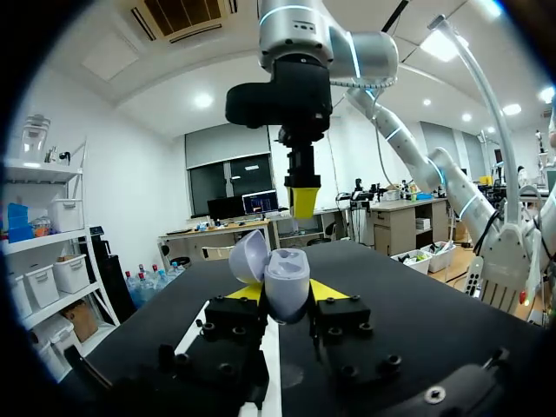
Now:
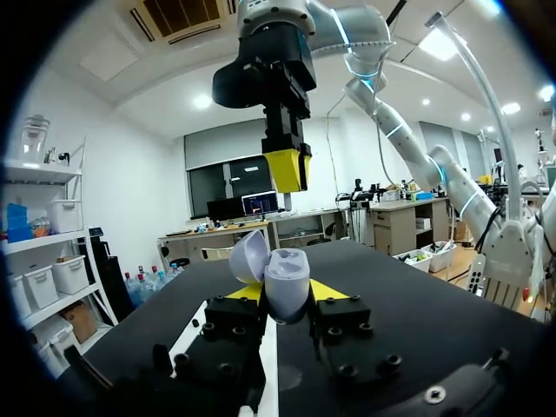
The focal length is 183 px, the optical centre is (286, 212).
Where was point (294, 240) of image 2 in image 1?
[294, 239]
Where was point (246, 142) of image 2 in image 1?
[246, 141]
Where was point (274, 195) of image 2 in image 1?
[274, 194]
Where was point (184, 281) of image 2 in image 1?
[185, 280]
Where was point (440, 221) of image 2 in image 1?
[440, 222]
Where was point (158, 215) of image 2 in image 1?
[159, 213]
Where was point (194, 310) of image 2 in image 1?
[197, 310]
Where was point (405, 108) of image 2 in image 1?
[405, 108]
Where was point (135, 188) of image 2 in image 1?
[136, 187]
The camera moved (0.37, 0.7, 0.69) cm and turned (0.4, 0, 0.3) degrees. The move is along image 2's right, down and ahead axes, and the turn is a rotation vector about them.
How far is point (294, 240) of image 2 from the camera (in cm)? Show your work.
Match in image 1: (294, 239)
Lens distortion: small
Without the rotation = (294, 239) rotated by (-0.4, 0, -0.3) degrees = (294, 240)
Shift in x = 294 − 294 = 0 px, too small to triangulate
Depth ≈ 266.0 cm
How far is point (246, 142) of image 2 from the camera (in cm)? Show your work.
Match in image 1: (246, 141)
Lens distortion: small
Without the rotation = (246, 141) rotated by (-0.4, 0, -0.3) degrees = (246, 143)
Shift in y = 143 − 142 = 1 px, too small to triangulate
Depth ≈ 297.4 cm
